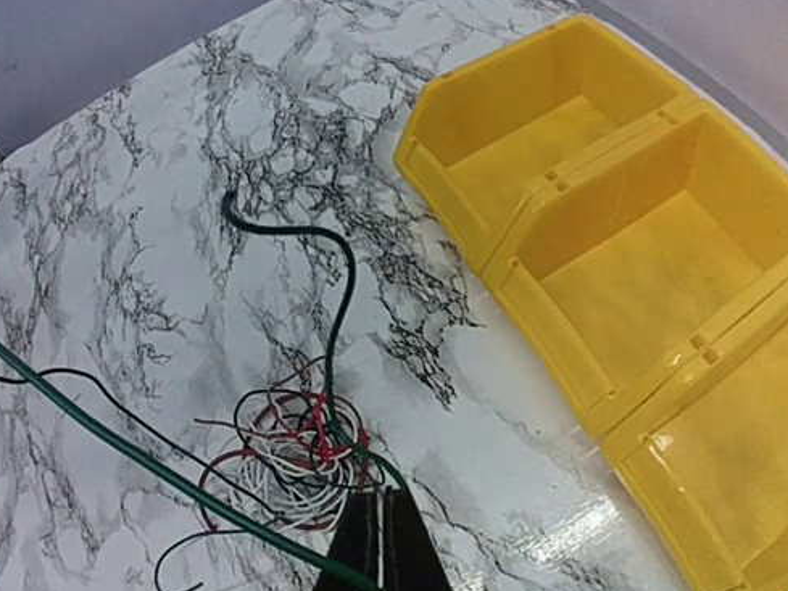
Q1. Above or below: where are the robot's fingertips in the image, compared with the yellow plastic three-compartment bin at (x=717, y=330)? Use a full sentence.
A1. In the image, the robot's fingertips are below the yellow plastic three-compartment bin at (x=717, y=330).

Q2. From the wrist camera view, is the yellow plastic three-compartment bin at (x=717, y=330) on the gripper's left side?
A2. Nope

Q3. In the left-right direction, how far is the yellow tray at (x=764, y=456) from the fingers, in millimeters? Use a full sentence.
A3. Measured sideways from the fingers, the position of the yellow tray at (x=764, y=456) is 218 millimeters right.

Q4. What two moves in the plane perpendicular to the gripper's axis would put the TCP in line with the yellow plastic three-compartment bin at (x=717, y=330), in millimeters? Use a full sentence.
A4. The in-plane displacement from the gripper axis to the yellow plastic three-compartment bin at (x=717, y=330) amounts to 159 millimeters right and 51 millimeters down.

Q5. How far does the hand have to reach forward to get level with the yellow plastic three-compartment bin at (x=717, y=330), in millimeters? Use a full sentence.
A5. Along the gripper's pointing direction, the yellow plastic three-compartment bin at (x=717, y=330) lies ahead of the fingertips by 120 millimeters.

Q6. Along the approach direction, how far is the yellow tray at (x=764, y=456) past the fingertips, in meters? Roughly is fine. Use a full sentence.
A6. Looking down the gripper's axis, the fingertips are behind the yellow tray at (x=764, y=456) by 0.10 meters.

